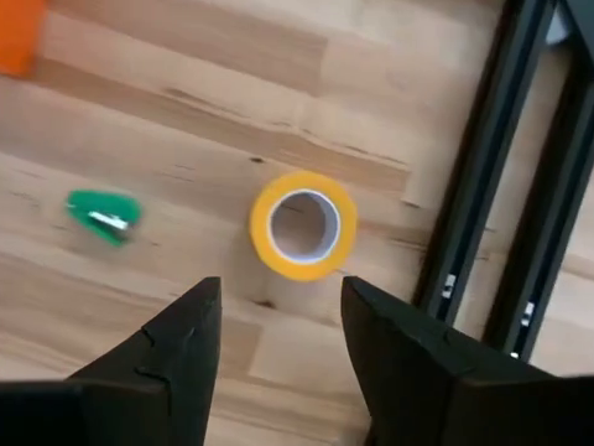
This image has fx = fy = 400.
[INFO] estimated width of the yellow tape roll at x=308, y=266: 6 centimetres
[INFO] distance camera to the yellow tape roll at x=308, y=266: 23 centimetres
